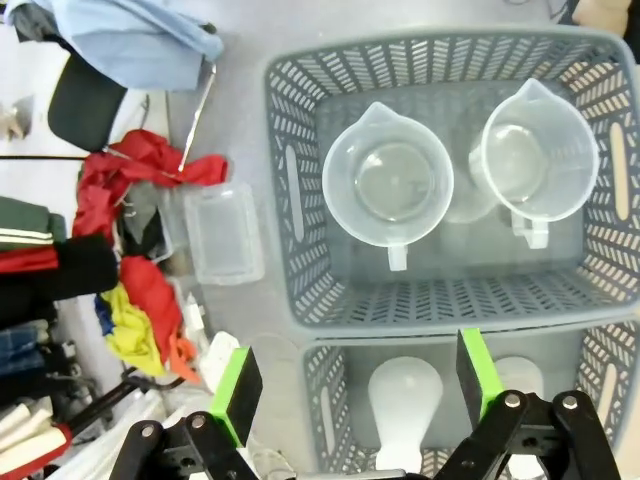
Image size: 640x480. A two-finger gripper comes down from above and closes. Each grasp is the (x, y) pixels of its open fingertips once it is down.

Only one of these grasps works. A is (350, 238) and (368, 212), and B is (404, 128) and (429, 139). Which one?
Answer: A

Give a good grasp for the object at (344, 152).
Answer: [[397, 149], [407, 106]]

